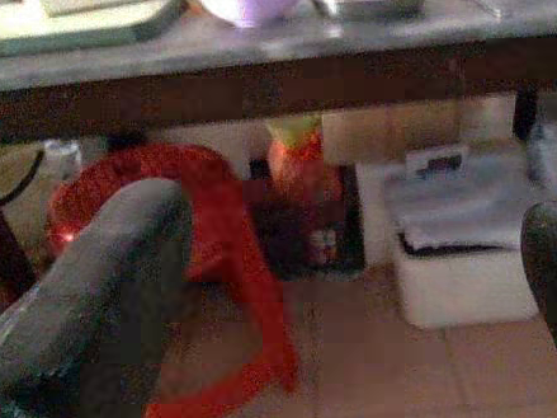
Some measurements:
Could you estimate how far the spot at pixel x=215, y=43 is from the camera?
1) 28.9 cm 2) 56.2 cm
2) 56.2 cm
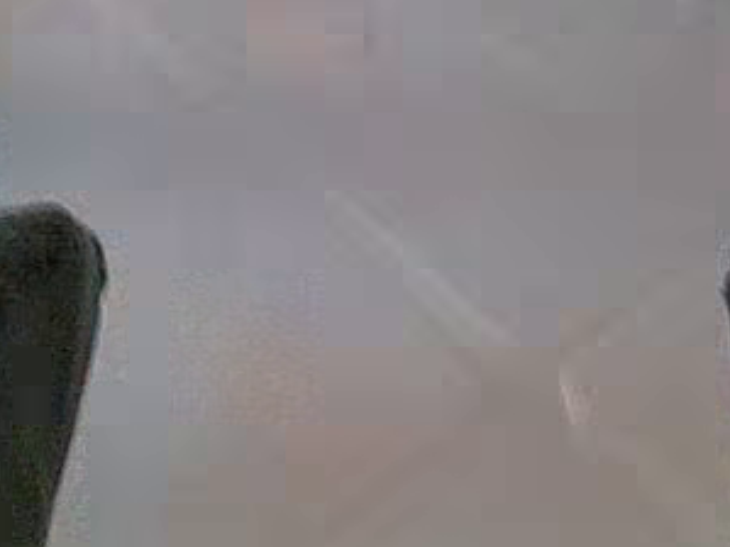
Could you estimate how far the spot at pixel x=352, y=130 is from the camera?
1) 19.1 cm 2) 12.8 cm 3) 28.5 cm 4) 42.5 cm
3) 28.5 cm
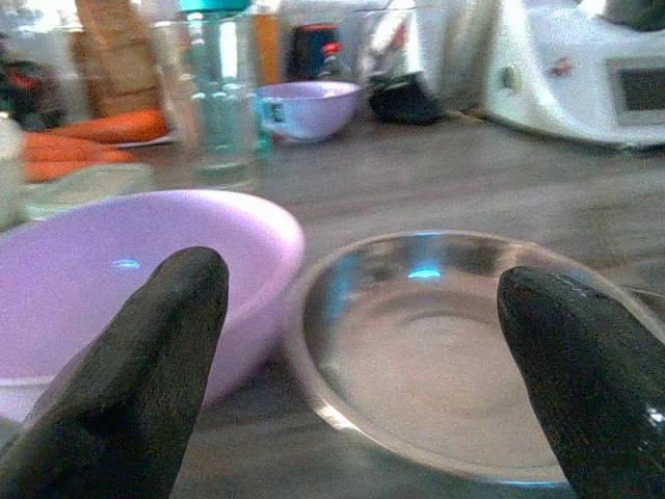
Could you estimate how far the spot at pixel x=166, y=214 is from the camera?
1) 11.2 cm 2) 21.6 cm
2) 21.6 cm
